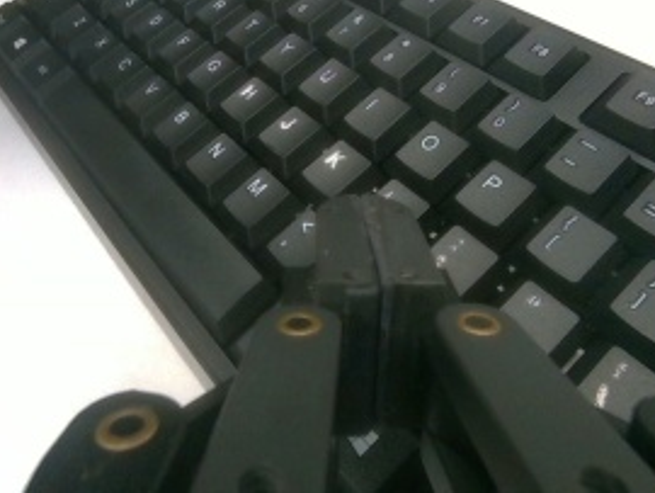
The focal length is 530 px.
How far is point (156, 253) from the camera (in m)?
0.14
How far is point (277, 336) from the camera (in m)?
0.07
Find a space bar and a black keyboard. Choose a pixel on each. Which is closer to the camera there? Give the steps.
Space bar: at (217, 280), depth ≈ 12.5 cm
Black keyboard: at (246, 74), depth ≈ 16.0 cm
Depths: 12.5 < 16.0
Answer: space bar
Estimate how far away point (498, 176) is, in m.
0.12
